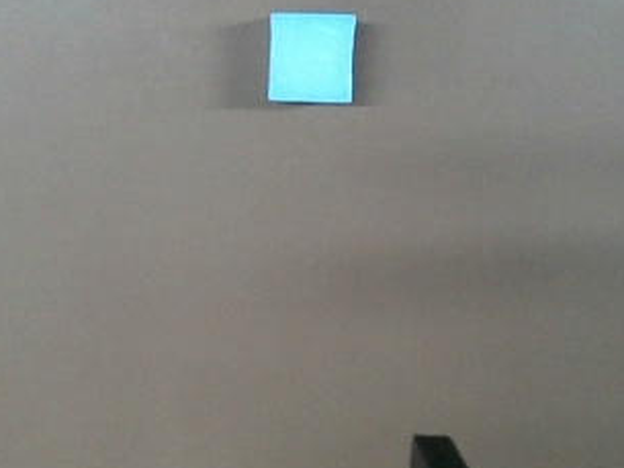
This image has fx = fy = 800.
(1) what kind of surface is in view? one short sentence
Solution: It's a plain, matte grey-brown surface.
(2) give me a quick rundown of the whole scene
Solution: A light blue, square-looking block sits near the top of the view on a plain grey-brown surface, with shadows on either side of it. A small black tip, probably part of the gripper, pokes in at the bottom edge right of centre. The rest of the surface is empty.
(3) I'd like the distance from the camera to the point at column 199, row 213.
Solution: The point at column 199, row 213 lies at roughly 63.0 cm from the camera.
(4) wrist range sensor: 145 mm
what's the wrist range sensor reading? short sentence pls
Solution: The wrist range sensor reads 145 mm.
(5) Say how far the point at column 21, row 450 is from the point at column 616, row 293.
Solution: The point at column 616, row 293 lies at a distance from the point at column 21, row 450 of about 50.8 cm.
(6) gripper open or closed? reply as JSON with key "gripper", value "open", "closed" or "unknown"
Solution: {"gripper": "unknown"}
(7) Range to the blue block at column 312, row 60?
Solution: The distance from the camera to the blue block at column 312, row 60 is 55.7 cm.
